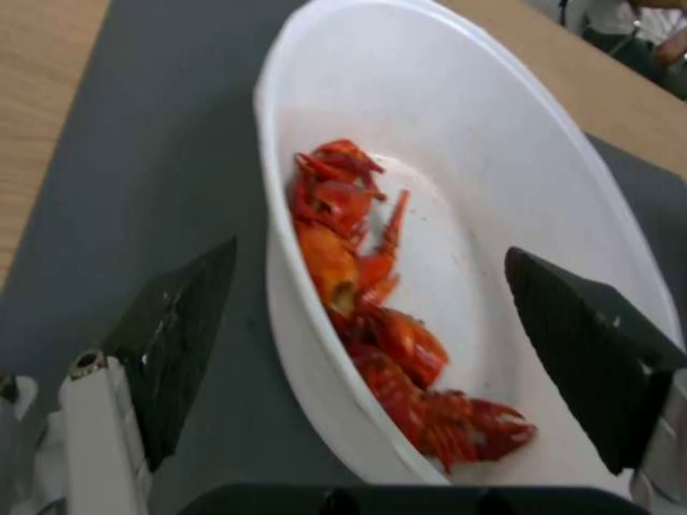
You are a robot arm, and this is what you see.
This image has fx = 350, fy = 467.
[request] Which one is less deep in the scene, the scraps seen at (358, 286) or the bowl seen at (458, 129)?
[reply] scraps
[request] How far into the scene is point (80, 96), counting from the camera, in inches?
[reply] 8.7
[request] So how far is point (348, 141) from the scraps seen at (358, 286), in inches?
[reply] 3.8
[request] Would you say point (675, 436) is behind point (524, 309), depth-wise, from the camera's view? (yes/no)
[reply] No
